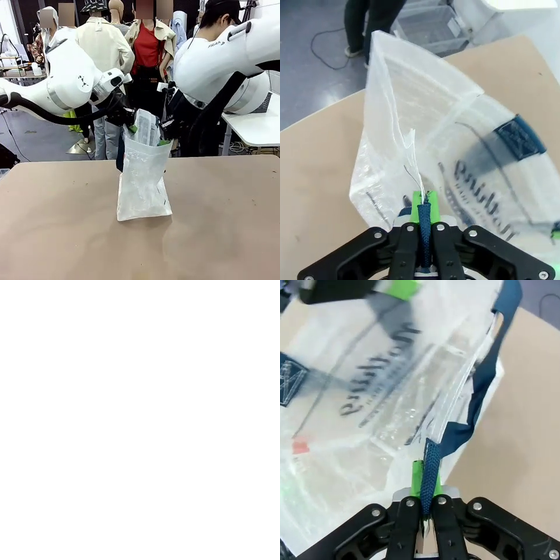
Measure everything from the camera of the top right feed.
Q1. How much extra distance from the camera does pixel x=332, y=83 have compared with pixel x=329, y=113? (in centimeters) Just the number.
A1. 88.5

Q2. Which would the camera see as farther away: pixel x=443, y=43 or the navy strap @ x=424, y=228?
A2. pixel x=443, y=43

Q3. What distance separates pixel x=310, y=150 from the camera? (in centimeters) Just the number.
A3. 34.9

